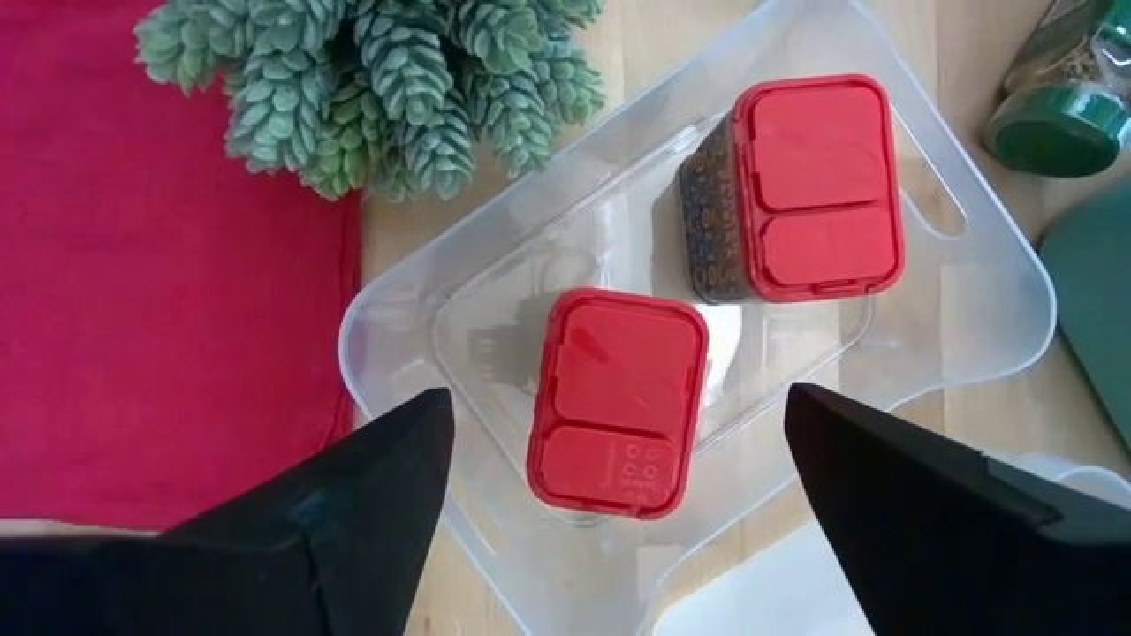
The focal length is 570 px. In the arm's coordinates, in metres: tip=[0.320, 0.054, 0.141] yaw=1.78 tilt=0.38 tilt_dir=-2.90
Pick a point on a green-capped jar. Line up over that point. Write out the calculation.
Green-capped jar: pixel (1057, 129)
Spot straight below the gripper: (602, 382)
Offset right in the image ≈ 0.182 m
Offset up in the image ≈ 0.094 m
Image right, in the arm's axes = (cos(yaw), sin(yaw)) = (cos(1.78), sin(1.78)) = (-0.208, 0.978)
Image up, in the arm's axes = (-sin(yaw), cos(yaw)) = (-0.978, -0.208)
Move = offset right × image right + offset up × image up = 0.182 × (-0.208, 0.978) + 0.094 × (-0.978, -0.208) = (-0.130, 0.158) m
Target = tip + move = (0.320, 0.054) + (-0.130, 0.158) = (0.190, 0.212) m
Length of the move = √((-0.130)² + 0.158²) = 0.205 m
Already lined up (within 0.02 m)? 0.205 ≥ 0.02, so no
